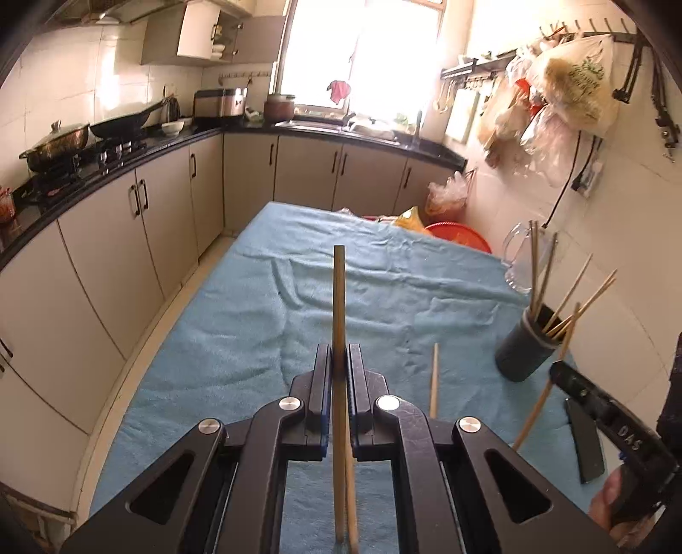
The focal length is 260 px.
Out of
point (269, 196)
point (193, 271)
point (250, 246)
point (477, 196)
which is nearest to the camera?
point (250, 246)

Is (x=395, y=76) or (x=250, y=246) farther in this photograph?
(x=395, y=76)

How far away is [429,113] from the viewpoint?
4.938 feet

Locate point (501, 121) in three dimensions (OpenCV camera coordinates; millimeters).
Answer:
(630, -630, 725)

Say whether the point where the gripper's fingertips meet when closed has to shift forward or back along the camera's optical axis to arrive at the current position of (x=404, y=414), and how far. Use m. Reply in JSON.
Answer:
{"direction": "back", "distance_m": 0.061}

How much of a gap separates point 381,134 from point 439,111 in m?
0.540

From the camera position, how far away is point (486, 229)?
1.019 meters

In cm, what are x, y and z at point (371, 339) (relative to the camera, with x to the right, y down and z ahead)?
(4.2, 7.3, 34.0)

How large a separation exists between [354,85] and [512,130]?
1.322 m

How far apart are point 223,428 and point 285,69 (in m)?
2.232

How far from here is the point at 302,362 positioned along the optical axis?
0.293m

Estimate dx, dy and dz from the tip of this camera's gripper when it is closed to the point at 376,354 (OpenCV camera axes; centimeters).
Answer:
(4.8, 5.4, 19.2)

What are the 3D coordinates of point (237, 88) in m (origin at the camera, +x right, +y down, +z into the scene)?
(-0.601, -1.157, 1.148)

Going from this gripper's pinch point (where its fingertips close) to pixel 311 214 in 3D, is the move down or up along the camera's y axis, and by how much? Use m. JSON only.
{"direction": "up", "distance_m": 0.193}

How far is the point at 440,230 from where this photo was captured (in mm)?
1007

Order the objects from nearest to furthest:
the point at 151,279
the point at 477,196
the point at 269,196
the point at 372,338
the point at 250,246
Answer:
1. the point at 372,338
2. the point at 250,246
3. the point at 151,279
4. the point at 477,196
5. the point at 269,196

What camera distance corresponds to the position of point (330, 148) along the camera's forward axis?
1.321m

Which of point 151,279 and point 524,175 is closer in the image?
point 524,175

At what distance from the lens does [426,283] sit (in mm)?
457

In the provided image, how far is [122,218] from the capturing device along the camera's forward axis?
0.693 m

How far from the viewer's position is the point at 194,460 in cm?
5.0

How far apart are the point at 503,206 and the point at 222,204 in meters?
1.616

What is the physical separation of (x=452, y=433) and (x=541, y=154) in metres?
0.851

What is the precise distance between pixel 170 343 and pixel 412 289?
37.9 cm

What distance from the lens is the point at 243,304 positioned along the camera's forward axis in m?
0.341

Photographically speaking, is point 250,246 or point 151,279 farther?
point 151,279

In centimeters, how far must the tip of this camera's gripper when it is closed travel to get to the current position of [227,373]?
18.9
